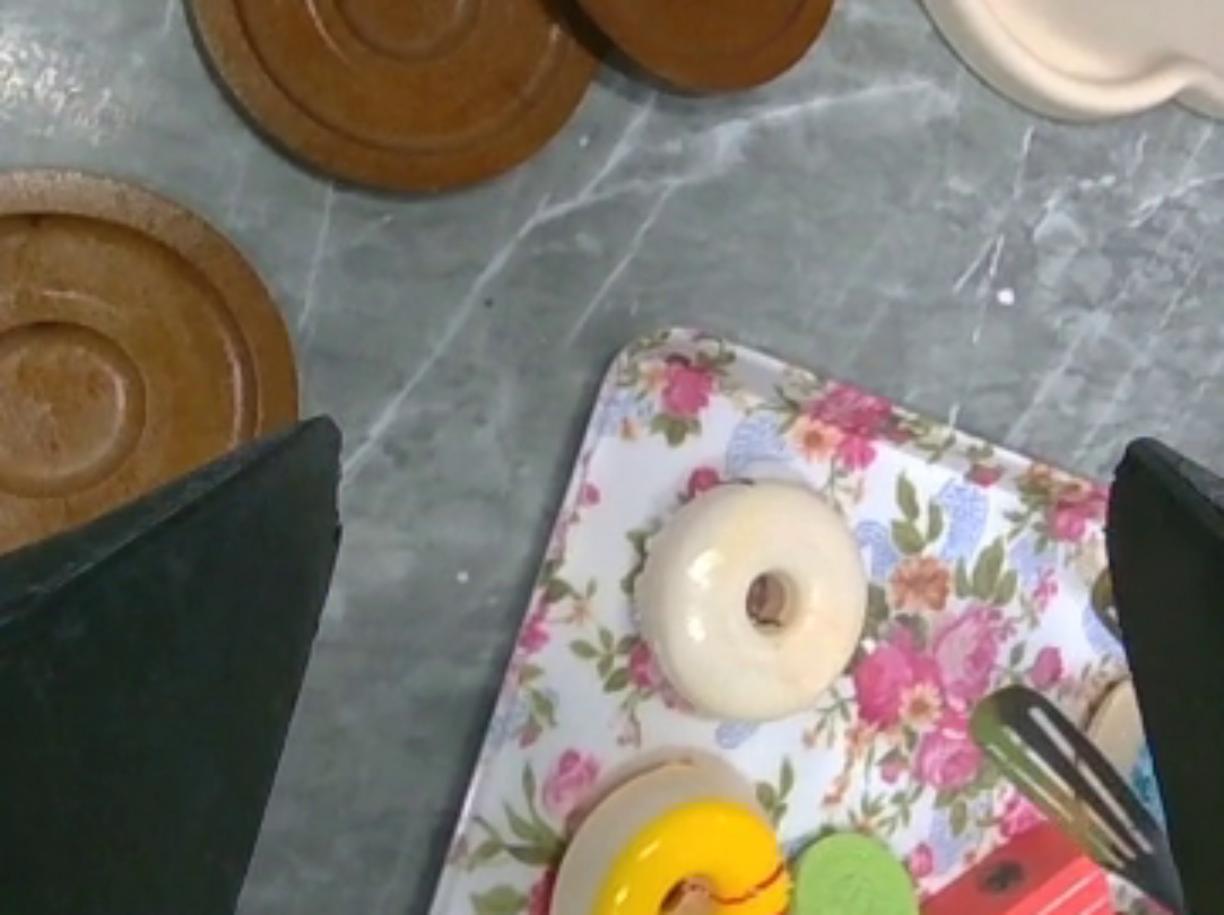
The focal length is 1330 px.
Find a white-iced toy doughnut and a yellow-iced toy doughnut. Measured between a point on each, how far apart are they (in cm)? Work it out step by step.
White-iced toy doughnut: at (751, 594), depth ≈ 39.0 cm
Yellow-iced toy doughnut: at (676, 879), depth ≈ 36.0 cm
Gap in the image plane ≈ 7.4 cm
Depth gap = 39.0 - 36.0 = 3.0 cm
Total distance = √(gap in the image plane² + depth gap²) = √(7.4² + 3.0²) = 8.0 cm
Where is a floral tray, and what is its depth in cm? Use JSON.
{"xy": [974, 540], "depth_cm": 45.1}
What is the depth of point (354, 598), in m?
0.347
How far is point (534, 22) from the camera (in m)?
0.362
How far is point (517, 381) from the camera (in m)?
0.371
